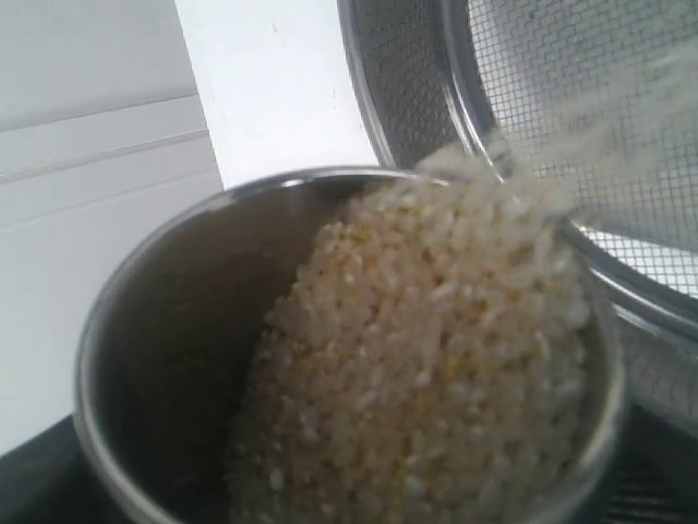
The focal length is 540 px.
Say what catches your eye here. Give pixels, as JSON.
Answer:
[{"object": "steel cup", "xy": [164, 359]}, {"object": "grains", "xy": [436, 359]}]

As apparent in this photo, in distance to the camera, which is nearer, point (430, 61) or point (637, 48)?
point (637, 48)

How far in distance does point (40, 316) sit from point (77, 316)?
48 mm

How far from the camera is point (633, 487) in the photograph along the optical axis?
0.068 meters

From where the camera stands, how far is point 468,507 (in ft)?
0.201

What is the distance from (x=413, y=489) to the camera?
6.5cm

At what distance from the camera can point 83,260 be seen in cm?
80.7

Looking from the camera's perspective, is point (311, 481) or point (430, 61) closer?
point (311, 481)

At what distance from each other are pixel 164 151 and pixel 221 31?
1.776ft

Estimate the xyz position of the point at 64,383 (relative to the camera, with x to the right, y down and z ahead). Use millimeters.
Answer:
(-421, 217, 808)

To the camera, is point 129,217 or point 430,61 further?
point 129,217

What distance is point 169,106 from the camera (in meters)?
0.863

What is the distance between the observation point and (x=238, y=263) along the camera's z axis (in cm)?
10.8

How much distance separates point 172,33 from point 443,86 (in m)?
0.779

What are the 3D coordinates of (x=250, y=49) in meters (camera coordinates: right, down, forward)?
(-0.062, -0.119, 0.342)

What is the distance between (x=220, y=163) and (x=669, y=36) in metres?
0.356

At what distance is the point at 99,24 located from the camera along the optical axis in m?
0.782

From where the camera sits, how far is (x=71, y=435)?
7.1 cm
